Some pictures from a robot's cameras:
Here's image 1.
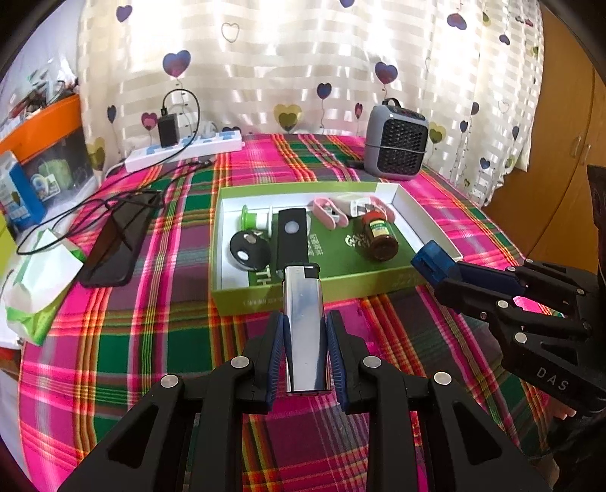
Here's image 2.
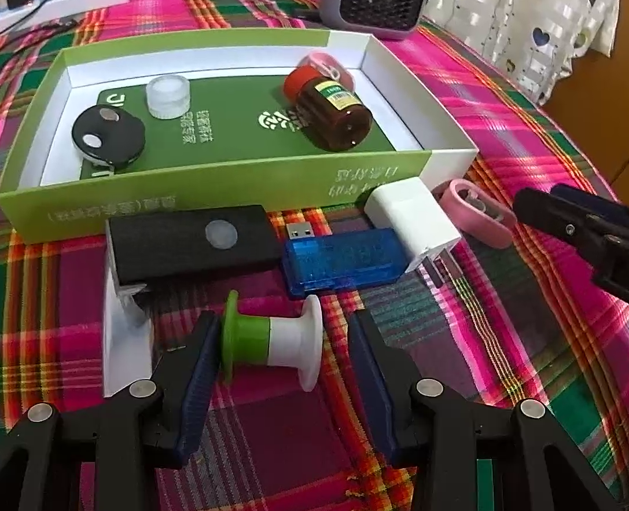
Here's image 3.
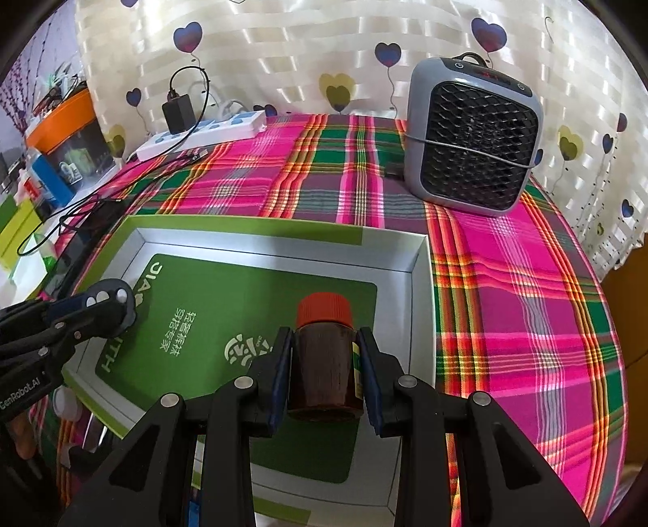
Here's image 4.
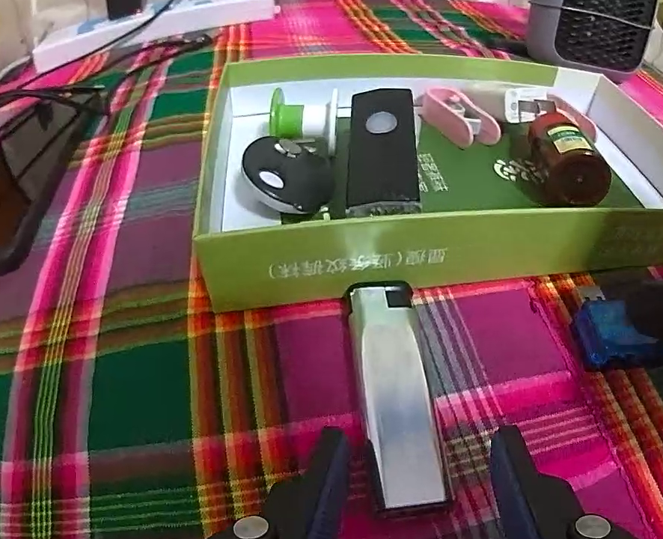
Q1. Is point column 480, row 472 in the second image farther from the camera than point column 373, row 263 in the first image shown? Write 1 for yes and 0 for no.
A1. 0

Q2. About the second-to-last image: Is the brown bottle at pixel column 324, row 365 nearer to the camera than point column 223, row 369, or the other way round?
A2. brown bottle at pixel column 324, row 365

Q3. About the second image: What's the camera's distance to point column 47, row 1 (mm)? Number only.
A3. 254

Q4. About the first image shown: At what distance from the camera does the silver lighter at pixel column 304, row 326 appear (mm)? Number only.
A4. 117

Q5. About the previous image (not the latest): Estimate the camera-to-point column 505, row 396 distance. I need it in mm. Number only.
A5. 102

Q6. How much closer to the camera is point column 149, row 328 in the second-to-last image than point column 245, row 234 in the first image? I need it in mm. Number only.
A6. 71

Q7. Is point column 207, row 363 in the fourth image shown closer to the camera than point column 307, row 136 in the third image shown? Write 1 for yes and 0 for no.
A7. 1

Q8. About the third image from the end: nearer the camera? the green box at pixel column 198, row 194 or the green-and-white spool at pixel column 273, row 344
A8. green-and-white spool

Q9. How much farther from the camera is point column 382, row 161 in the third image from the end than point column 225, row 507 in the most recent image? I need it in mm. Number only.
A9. 46

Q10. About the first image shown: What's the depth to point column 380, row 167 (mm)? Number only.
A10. 354

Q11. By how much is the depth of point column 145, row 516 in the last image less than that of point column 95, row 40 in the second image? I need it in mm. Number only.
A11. 130

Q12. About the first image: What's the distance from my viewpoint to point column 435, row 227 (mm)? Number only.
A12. 239

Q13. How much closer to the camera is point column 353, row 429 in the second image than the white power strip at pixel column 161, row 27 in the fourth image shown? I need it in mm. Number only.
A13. 263

